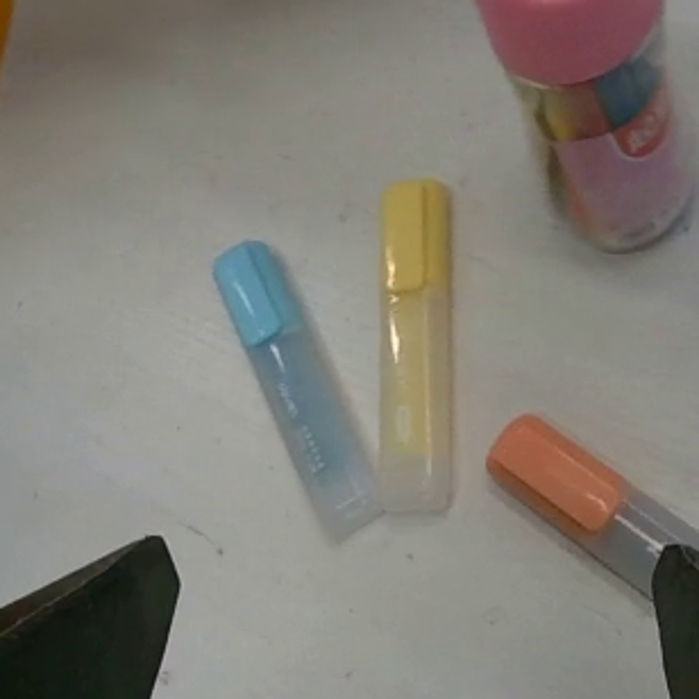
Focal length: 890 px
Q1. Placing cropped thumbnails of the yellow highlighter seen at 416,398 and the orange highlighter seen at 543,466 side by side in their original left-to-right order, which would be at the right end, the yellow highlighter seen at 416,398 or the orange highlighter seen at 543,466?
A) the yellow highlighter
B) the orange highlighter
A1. B)

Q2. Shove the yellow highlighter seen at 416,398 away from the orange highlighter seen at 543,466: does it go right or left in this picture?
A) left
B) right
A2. A)

